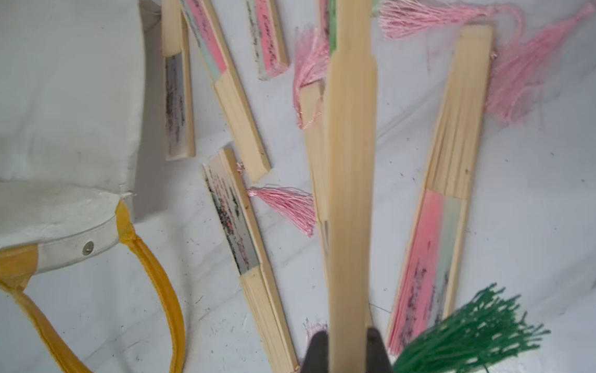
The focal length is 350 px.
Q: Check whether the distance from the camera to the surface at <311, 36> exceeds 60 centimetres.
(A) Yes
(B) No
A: (B)
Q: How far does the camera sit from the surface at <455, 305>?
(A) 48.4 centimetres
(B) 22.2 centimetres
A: (B)
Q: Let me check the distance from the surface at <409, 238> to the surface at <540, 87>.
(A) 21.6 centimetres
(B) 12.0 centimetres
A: (B)
